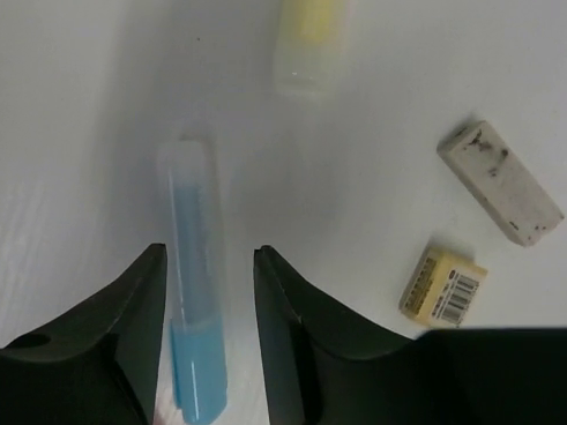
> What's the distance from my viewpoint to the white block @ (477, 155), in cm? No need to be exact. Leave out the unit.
19
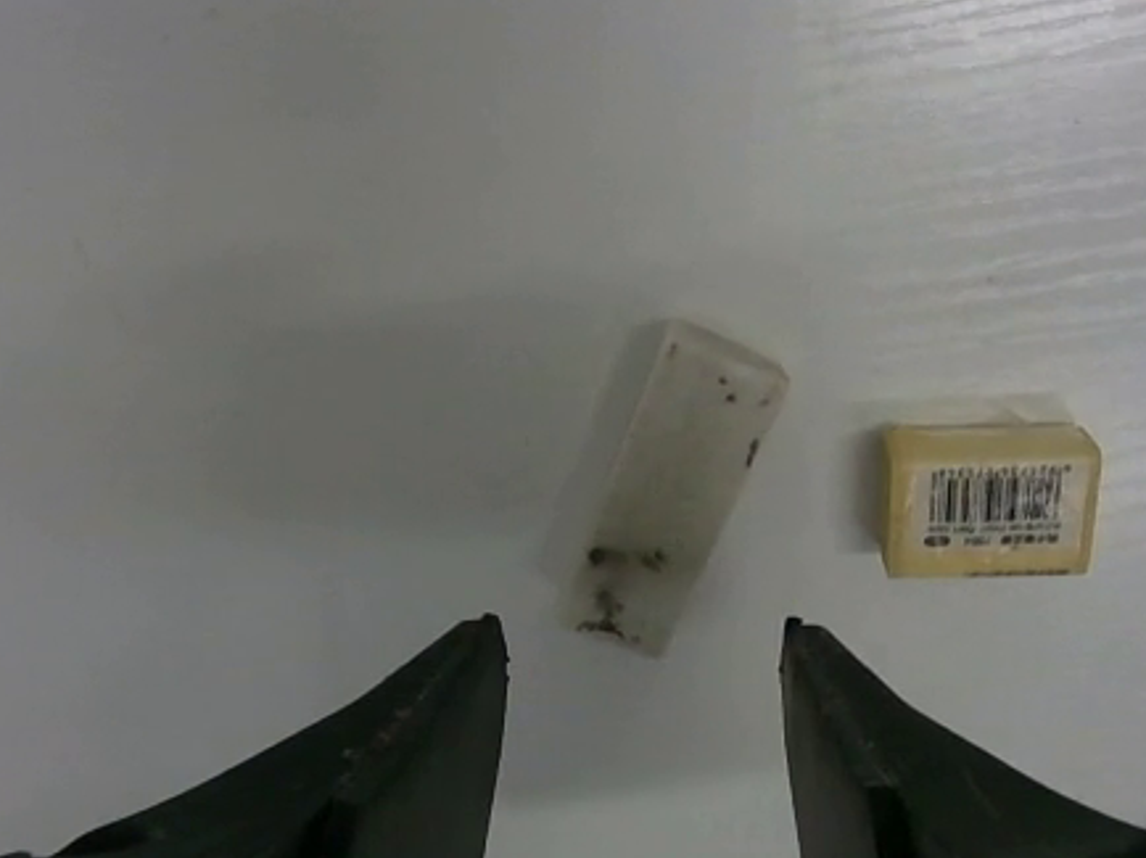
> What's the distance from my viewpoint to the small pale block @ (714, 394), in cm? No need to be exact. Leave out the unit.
16
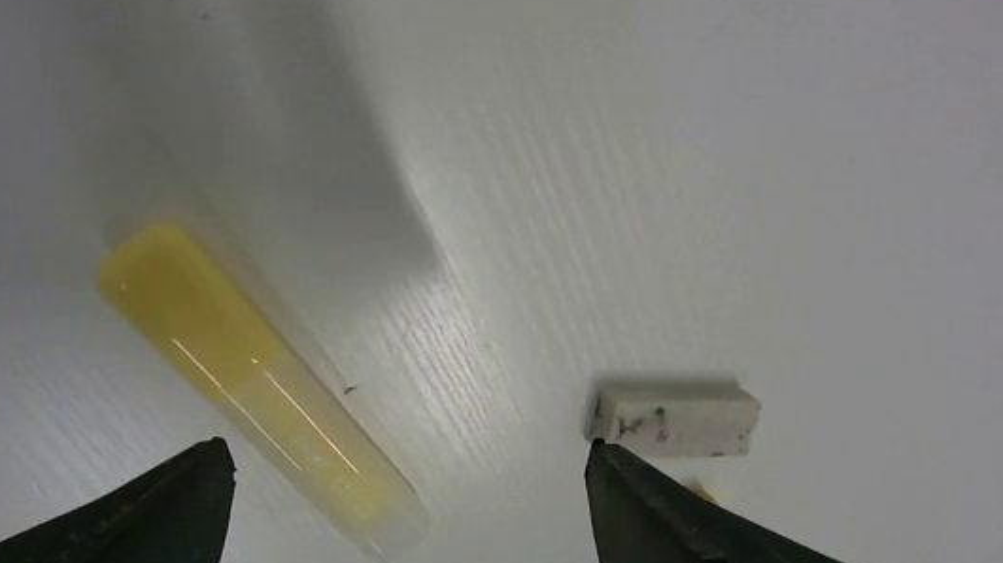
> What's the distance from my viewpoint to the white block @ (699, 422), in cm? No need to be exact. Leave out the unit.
24
